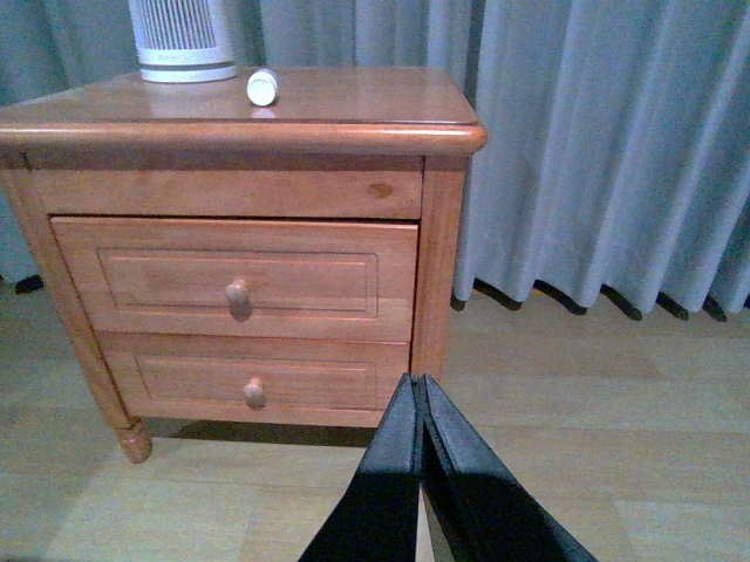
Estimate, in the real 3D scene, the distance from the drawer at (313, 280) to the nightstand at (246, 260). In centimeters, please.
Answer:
7.0 cm
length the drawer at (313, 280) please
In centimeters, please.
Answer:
36.5 cm
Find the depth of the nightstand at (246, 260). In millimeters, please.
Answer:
469 mm
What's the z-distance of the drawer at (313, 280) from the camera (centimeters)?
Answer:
47.4 cm
